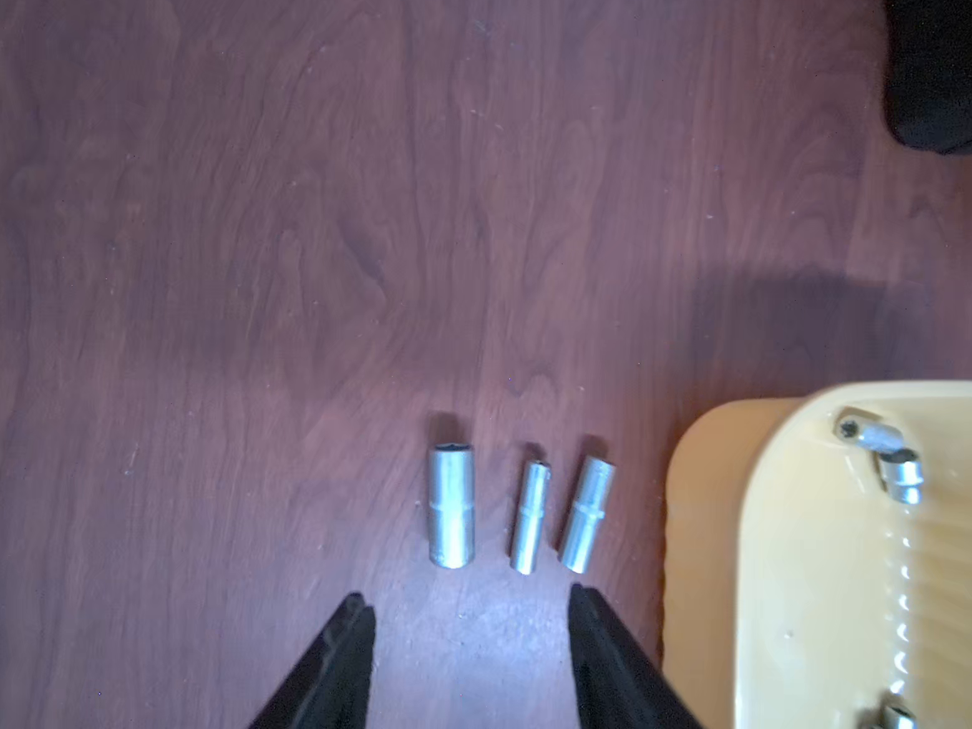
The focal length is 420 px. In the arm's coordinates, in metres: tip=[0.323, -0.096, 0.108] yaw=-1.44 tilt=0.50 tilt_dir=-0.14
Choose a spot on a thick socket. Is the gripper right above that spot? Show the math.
Thick socket: at (453, 483)
Going straight down, the gripper lands at: (450, 491)
Offset right in the picture ~ 0.001 m
Offset up in the picture ~ 0.003 m
Picture right, in the arm's axes = (cos(yaw), sin(yaw)) = (cos(-1.44), sin(-1.44)) = (0.130, -0.991)
Picture up, in the arm's axes = (-sin(yaw), cos(yaw)) = (0.991, 0.130)
Move = offset right * picture right + offset up * picture up = 0.001 * (0.130, -0.991) + 0.003 * (0.991, 0.130) = (0.003, -0.001) m
Goal = tip + move = (0.323, -0.096) + (0.003, -0.001) = (0.326, -0.097) m
Length of the move = sqrt(0.003**2 + (-0.001)**2) = 0.003 m
Lined up (within 0.02 m)? 0.003 < 0.02, so yes
